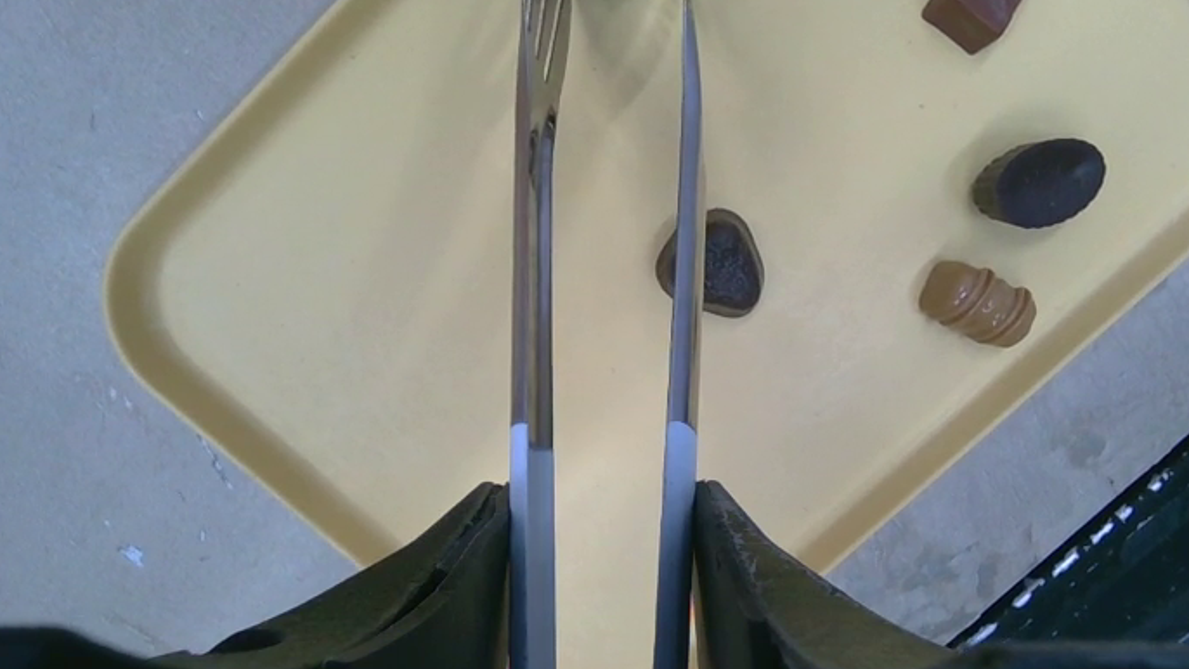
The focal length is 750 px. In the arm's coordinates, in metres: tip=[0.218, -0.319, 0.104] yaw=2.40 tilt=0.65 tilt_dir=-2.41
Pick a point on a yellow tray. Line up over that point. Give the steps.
Yellow tray: pixel (309, 274)
Where the gripper would land: (597, 400)
Offset right in the picture: about -0.085 m
Offset up in the picture: about 0.039 m
Picture right, in the arm's axes = (cos(yaw), sin(yaw)) = (cos(2.40), sin(2.40)) = (-0.737, 0.675)
Picture up, in the arm's axes = (-sin(yaw), cos(yaw)) = (-0.675, -0.737)
Move = offset right * picture right + offset up * picture up = -0.085 * (-0.737, 0.675) + 0.039 * (-0.675, -0.737) = (0.036, -0.086) m
Target = tip + move = (0.218, -0.319) + (0.036, -0.086) = (0.254, -0.405) m
Distance to move = sqrt(0.036^2 + (-0.086)^2) = 0.093 m
Lined up before moving (within 0.02 m)? 0.093 >= 0.02, so no
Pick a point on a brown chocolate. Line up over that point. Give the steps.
Brown chocolate: pixel (971, 6)
Where the gripper would land: (597, 400)
Offset right in the picture: about 0.103 m
Offset up in the picture: about 0.115 m
Picture right, in the arm's axes = (cos(yaw), sin(yaw)) = (cos(2.40), sin(2.40)) = (-0.737, 0.675)
Picture up, in the arm's axes = (-sin(yaw), cos(yaw)) = (-0.675, -0.737)
Move = offset right * picture right + offset up * picture up = 0.103 * (-0.737, 0.675) + 0.115 * (-0.675, -0.737) = (-0.154, -0.015) m
Target = tip + move = (0.218, -0.319) + (-0.154, -0.015) = (0.064, -0.334) m
Distance to move = sqrt((-0.154)^2 + (-0.015)^2) = 0.155 m
Lined up before moving (within 0.02 m)? 0.155 >= 0.02, so no
